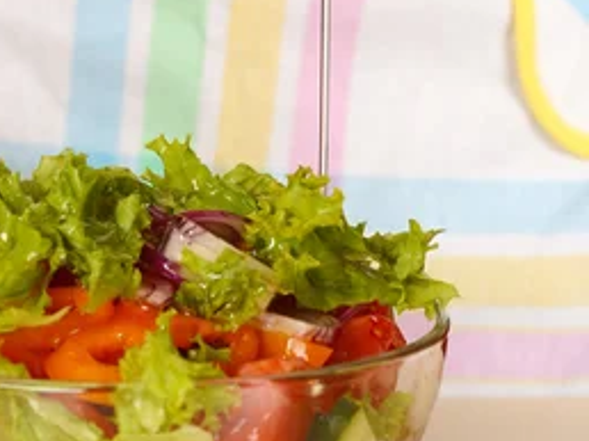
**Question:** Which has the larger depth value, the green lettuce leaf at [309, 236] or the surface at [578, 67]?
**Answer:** The surface at [578, 67], I'd say.

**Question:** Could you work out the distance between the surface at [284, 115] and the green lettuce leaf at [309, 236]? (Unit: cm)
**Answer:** 48.6 centimeters or so.

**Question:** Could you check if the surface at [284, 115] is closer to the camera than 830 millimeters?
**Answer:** no

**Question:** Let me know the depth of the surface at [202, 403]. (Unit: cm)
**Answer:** It's about 95.7 centimeters away.

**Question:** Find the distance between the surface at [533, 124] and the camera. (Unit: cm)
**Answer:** Looks like 148.7 centimeters.

